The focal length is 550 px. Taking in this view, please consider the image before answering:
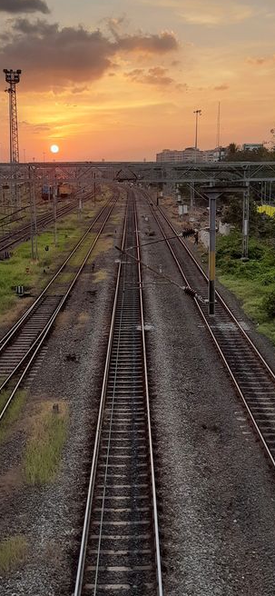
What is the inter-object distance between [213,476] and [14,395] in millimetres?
8183

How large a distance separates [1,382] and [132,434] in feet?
21.7

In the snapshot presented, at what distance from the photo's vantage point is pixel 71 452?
15505mm

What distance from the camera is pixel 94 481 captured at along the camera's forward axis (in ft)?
45.5

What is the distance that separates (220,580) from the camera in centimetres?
1078

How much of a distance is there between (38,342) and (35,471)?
11107mm

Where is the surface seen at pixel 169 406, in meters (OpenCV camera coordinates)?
(1.06, 3.59, 18.39)

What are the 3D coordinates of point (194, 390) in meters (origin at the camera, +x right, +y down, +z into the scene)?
(2.04, 3.27, 19.72)

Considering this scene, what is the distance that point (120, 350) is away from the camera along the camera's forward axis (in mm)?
23911

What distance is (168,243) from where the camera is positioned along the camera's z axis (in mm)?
54974

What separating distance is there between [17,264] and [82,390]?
27239mm

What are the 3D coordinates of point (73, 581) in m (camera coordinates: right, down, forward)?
(-1.21, 5.37, 10.71)

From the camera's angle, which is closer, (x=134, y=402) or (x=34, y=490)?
(x=34, y=490)

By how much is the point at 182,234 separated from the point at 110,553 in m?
51.2

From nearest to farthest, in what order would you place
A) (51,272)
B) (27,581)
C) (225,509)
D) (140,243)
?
(27,581) < (225,509) < (51,272) < (140,243)

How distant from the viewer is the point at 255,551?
453 inches

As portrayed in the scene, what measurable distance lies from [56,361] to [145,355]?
370 centimetres

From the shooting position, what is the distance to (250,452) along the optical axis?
50.7 feet

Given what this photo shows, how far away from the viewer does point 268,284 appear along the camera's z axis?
36.8m

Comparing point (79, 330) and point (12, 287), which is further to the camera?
point (12, 287)

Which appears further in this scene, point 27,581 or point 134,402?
point 134,402

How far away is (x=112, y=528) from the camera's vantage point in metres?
12.3

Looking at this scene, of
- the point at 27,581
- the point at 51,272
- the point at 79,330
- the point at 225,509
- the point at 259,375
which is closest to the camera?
the point at 27,581
